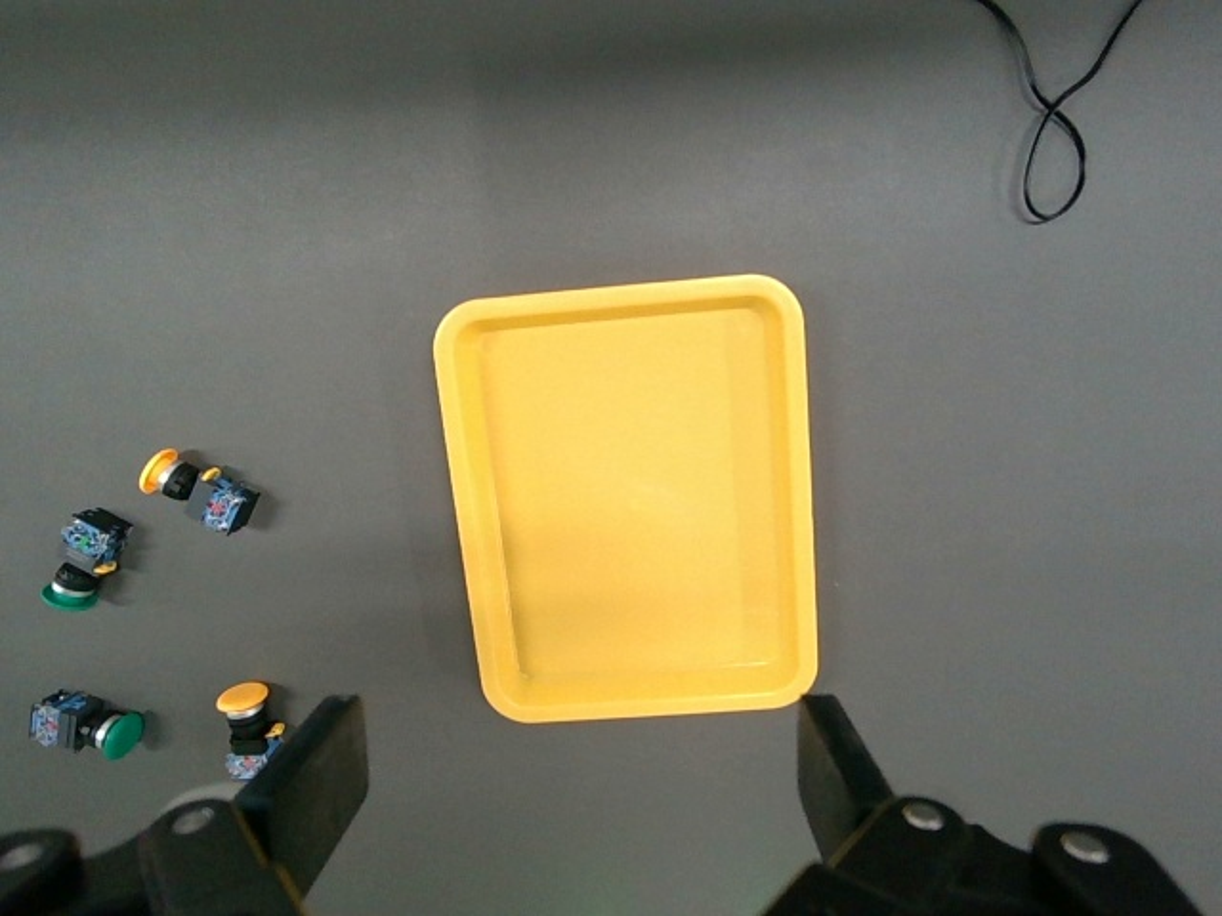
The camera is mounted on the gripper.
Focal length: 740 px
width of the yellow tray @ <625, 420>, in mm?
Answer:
266 mm
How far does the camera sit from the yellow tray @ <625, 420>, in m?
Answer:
0.566 m
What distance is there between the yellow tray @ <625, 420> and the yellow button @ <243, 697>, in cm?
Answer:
39.6 cm
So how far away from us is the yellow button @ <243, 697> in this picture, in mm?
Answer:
615 mm
